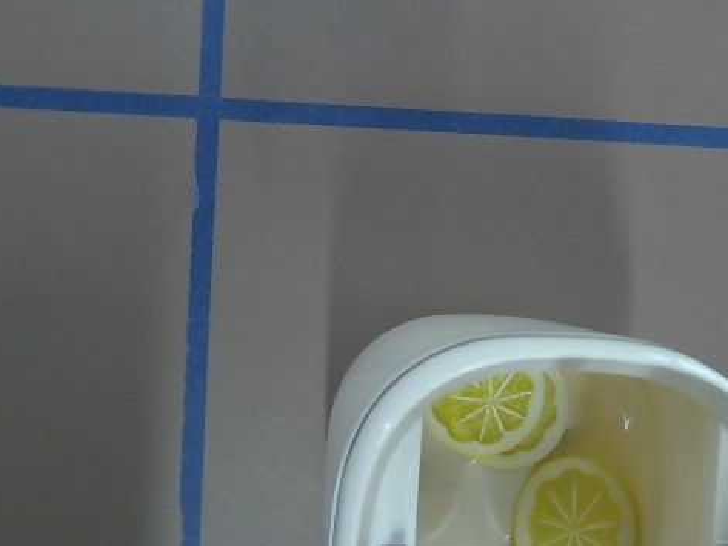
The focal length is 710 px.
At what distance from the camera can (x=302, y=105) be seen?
32.4 centimetres

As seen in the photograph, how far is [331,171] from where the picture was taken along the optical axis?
326 millimetres

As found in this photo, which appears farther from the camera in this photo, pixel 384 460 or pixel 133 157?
pixel 133 157

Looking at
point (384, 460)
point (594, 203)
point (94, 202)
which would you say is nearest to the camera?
point (384, 460)

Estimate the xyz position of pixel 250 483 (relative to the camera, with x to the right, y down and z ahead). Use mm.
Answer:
(-52, 96, 326)

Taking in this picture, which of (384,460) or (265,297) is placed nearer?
(384,460)

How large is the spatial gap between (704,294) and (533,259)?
0.284ft

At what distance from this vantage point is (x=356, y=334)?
32.9 centimetres

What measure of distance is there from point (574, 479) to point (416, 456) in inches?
5.76

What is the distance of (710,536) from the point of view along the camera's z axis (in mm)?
237

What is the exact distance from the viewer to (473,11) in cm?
33.0

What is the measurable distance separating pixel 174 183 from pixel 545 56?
183mm

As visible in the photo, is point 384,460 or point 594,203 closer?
point 384,460

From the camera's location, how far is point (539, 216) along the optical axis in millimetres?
336

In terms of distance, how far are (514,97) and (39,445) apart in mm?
268

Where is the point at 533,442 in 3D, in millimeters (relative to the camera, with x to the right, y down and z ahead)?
(76, 76, 324)

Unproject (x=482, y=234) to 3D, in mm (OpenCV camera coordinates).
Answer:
(56, -18, 333)

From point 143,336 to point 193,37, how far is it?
136 millimetres

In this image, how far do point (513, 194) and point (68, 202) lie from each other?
0.665ft

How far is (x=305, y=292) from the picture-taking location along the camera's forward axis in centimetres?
32.6

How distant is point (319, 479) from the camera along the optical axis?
0.33m

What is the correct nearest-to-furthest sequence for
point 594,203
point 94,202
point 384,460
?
point 384,460 < point 94,202 < point 594,203

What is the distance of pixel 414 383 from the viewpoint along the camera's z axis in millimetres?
199
